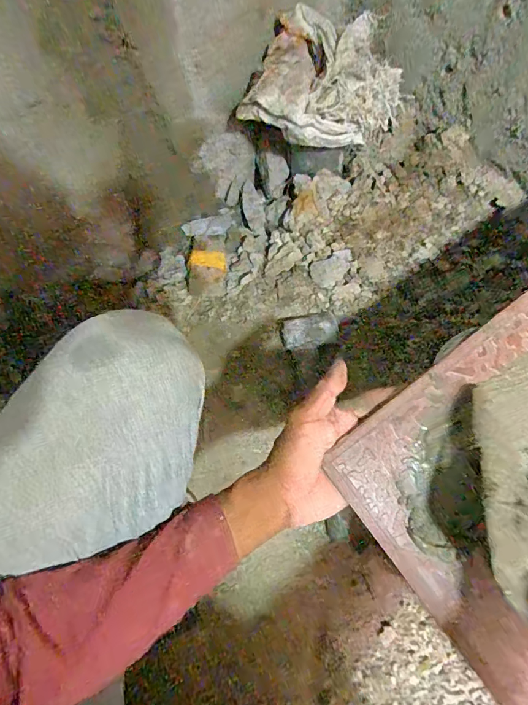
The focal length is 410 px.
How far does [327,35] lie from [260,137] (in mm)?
204

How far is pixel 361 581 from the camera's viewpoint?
21.72 inches

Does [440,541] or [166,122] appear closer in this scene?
[440,541]

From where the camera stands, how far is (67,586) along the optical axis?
29.1cm

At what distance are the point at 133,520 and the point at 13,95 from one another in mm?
469

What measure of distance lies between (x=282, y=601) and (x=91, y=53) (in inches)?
28.10

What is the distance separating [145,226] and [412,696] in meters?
0.805

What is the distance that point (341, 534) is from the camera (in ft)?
1.781

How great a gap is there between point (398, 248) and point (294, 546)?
47.6cm

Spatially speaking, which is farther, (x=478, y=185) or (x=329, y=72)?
(x=478, y=185)

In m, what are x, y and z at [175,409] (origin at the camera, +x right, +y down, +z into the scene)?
(-0.060, 0.039, 0.282)

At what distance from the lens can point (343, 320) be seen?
0.627m

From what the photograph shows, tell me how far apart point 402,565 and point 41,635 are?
282mm

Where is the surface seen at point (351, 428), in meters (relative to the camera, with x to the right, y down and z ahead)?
(0.079, 0.069, 0.371)

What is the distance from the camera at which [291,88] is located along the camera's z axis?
54.5 centimetres

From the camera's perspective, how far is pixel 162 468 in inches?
11.76

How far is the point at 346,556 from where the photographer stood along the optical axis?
0.564 metres

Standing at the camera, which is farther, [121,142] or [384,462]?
[121,142]

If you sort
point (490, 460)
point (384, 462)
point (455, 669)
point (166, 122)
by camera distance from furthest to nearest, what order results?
point (166, 122) > point (455, 669) > point (384, 462) > point (490, 460)

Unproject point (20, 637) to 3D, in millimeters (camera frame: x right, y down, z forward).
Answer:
(-157, 183, 266)

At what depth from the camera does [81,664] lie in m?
0.277

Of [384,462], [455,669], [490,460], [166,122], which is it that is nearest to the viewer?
[490,460]

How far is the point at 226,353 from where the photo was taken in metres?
0.645
